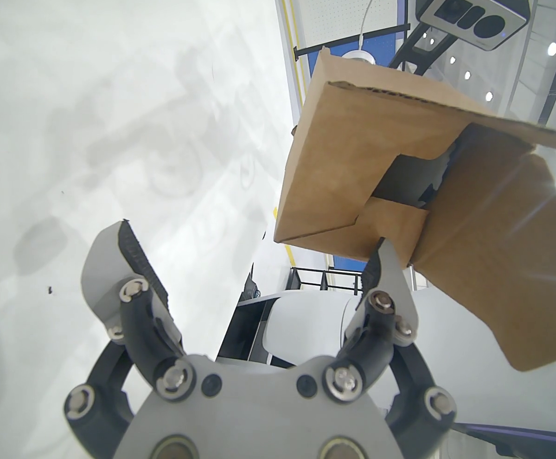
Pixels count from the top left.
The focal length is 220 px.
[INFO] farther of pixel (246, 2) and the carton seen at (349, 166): pixel (246, 2)
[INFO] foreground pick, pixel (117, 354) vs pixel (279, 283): pixel (117, 354)
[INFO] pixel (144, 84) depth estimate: 185 millimetres
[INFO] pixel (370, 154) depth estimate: 86 millimetres
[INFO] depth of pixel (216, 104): 291 millimetres
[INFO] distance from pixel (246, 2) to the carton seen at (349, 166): 442 millimetres
